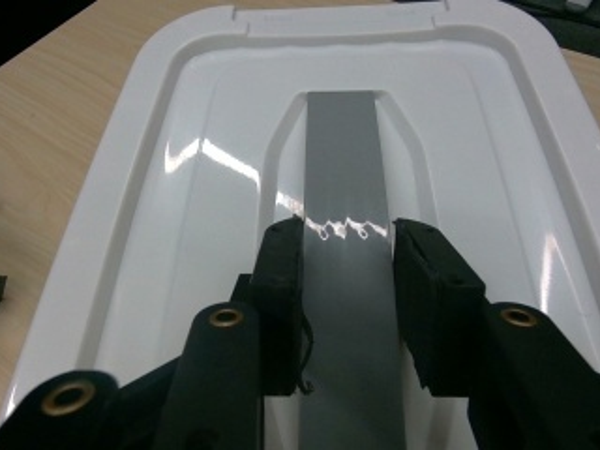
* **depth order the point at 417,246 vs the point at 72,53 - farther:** The point at 72,53
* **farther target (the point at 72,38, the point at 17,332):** The point at 72,38
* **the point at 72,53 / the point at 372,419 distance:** 464 mm
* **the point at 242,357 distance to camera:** 60 mm
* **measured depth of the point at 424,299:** 79 mm
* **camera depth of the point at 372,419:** 82 mm
